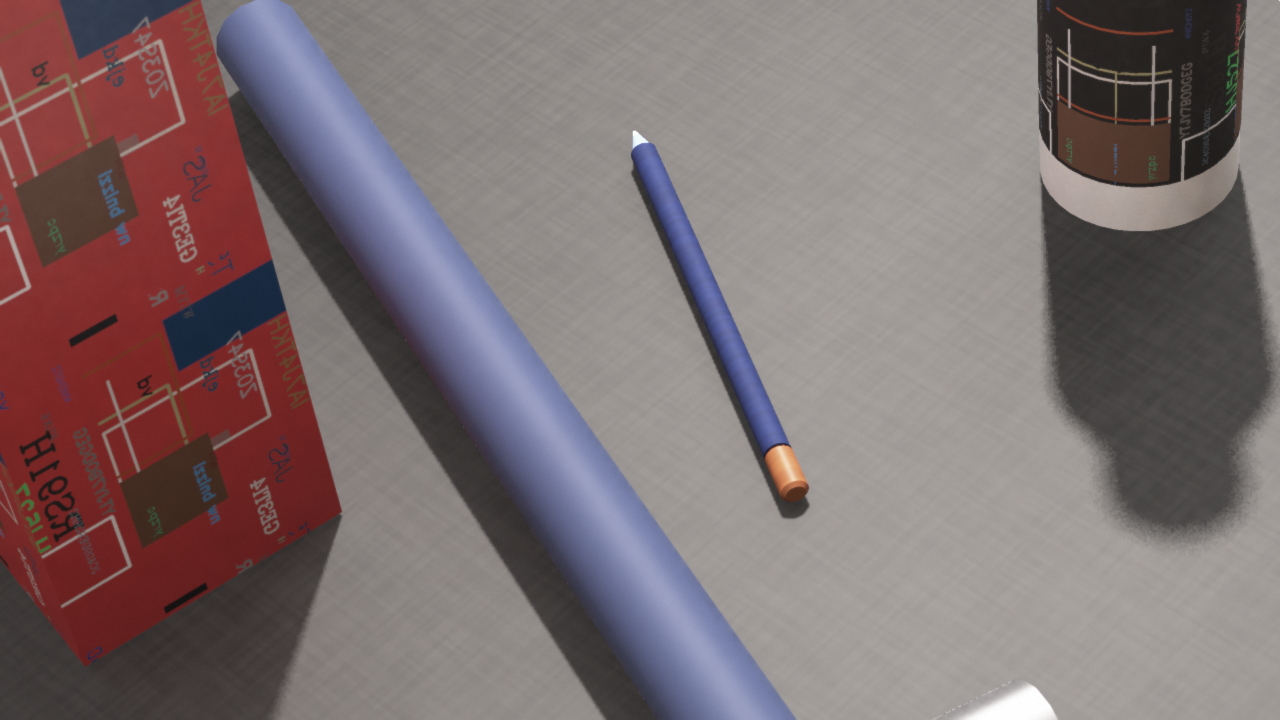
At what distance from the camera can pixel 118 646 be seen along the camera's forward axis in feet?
2.226

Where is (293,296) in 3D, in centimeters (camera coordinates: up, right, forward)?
(1.6, -8.9, 75.5)

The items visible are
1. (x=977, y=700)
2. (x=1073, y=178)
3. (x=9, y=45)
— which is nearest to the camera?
(x=9, y=45)

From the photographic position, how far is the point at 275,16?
795 millimetres

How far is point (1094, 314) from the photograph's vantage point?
28.31 inches

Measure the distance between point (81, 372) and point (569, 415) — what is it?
0.118 meters

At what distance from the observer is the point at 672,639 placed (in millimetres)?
631

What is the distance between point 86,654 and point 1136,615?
9.36 inches

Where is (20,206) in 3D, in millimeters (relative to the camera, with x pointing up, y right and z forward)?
(31, -124, 590)

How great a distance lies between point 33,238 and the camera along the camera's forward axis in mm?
596

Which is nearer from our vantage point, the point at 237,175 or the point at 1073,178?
the point at 237,175

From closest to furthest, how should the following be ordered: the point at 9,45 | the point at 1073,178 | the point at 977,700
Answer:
1. the point at 9,45
2. the point at 977,700
3. the point at 1073,178

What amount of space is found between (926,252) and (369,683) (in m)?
0.183

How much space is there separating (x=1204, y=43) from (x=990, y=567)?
0.137 m

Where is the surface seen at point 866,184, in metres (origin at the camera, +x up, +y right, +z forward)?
(0.045, 0.058, 0.760)

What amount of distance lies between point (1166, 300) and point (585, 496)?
159 millimetres

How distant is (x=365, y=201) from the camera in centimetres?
74.0

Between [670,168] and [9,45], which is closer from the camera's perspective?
[9,45]

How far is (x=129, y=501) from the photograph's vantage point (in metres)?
0.654

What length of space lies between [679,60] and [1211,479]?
0.672ft

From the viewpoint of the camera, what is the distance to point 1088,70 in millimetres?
706

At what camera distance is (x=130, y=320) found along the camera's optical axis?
2.049 ft

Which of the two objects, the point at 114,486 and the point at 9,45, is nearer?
the point at 9,45
